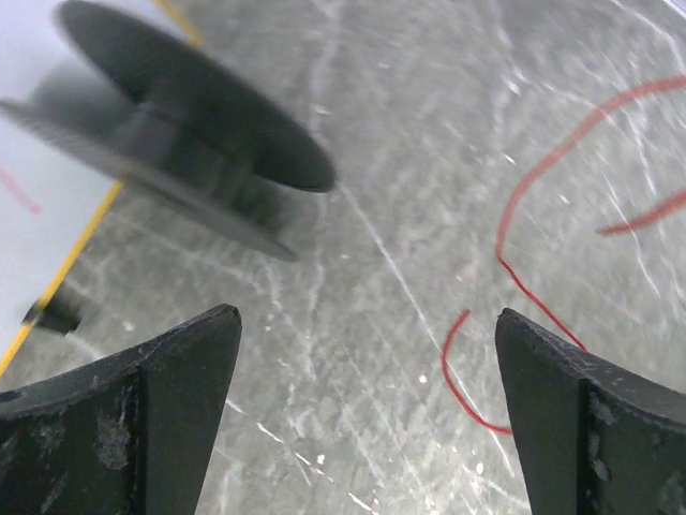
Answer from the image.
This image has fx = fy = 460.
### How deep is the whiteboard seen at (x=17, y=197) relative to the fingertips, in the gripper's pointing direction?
It's 15.5 centimeters.

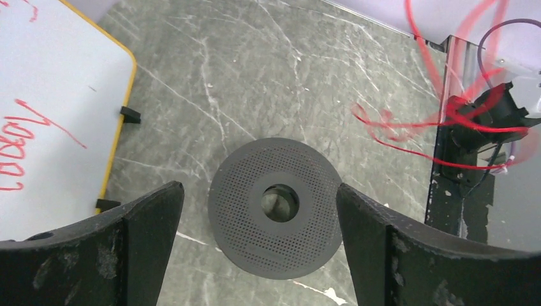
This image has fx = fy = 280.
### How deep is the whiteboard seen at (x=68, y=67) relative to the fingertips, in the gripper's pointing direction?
It's 24.7 centimeters.

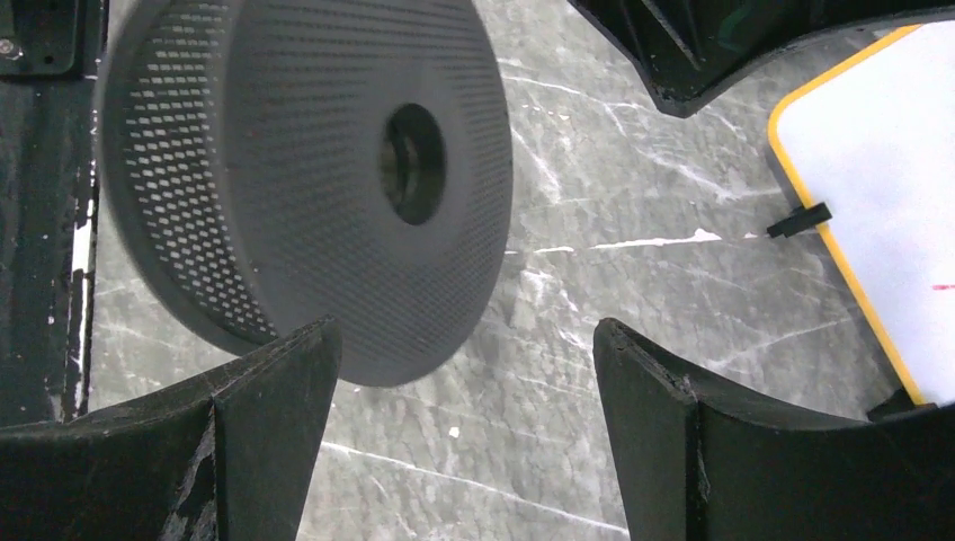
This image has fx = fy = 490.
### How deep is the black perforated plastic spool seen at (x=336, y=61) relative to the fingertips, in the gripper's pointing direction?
It's 9.8 centimeters.

